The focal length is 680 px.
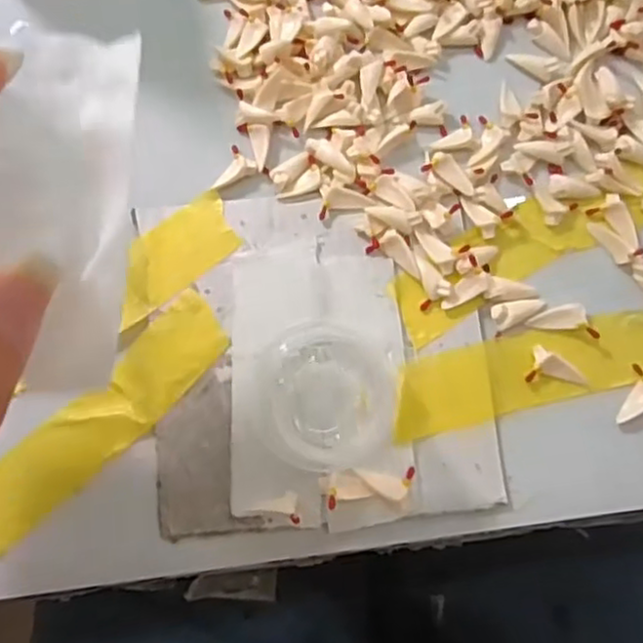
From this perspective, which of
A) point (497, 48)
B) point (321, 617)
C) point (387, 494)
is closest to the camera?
point (387, 494)

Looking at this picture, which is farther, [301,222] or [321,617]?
[321,617]

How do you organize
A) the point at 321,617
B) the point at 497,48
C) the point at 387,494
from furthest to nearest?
the point at 321,617
the point at 497,48
the point at 387,494

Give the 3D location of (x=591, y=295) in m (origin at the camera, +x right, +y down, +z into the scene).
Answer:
(0.077, -0.009, 0.202)

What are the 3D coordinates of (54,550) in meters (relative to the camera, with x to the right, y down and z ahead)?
(-0.072, 0.060, 0.191)

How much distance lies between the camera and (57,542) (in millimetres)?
191

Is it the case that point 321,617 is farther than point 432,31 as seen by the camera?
Yes

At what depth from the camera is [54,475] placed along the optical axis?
0.192 meters

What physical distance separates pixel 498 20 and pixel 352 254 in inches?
3.46

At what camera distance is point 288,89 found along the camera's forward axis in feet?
0.652

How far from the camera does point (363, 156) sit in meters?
0.196

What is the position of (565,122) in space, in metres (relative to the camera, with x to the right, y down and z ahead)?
(0.073, -0.060, 0.202)

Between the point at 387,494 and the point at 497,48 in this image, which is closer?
the point at 387,494

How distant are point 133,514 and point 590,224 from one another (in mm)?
153

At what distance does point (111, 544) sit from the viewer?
0.191m

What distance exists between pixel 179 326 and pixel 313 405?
5.5 centimetres

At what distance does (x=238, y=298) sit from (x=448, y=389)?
0.063 m

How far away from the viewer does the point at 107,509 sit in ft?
0.629

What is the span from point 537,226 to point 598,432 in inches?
2.31

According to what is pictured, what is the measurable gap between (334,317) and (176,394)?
1.90 inches

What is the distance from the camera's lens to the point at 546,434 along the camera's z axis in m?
0.199

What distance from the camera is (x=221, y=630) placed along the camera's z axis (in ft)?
1.160

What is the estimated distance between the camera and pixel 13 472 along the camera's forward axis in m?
0.190
